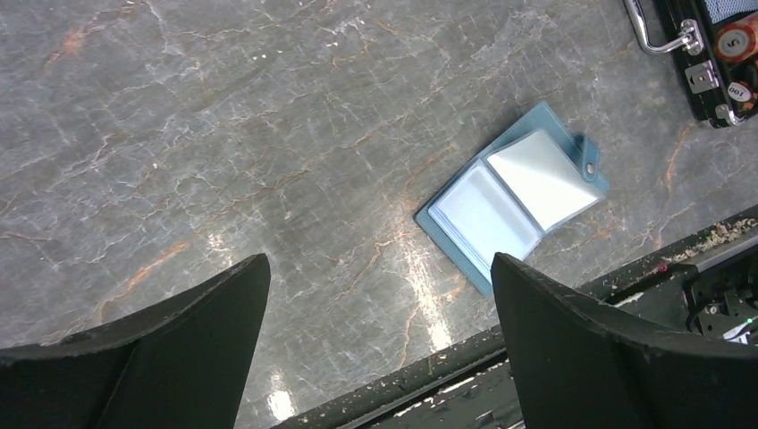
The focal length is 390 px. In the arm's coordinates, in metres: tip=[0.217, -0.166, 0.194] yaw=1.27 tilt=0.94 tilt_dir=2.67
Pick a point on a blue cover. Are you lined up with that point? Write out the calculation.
Blue cover: pixel (583, 152)
Going straight down, the gripper lands at: (332, 247)
Offset right in the image ≈ 0.208 m
Offset up in the image ≈ 0.081 m
Image right, in the arm's axes = (cos(yaw), sin(yaw)) = (cos(1.27), sin(1.27)) = (0.296, 0.955)
Image up, in the arm's axes = (-sin(yaw), cos(yaw)) = (-0.955, 0.296)
Move = offset right × image right + offset up × image up = 0.208 × (0.296, 0.955) + 0.081 × (-0.955, 0.296) = (-0.016, 0.223) m
Goal = tip + move = (0.217, -0.166) + (-0.016, 0.223) = (0.201, 0.057) m
Distance to move = √((-0.016)² + 0.223²) = 0.224 m
Lined up (within 0.02 m)? 0.224 ≥ 0.02, so no
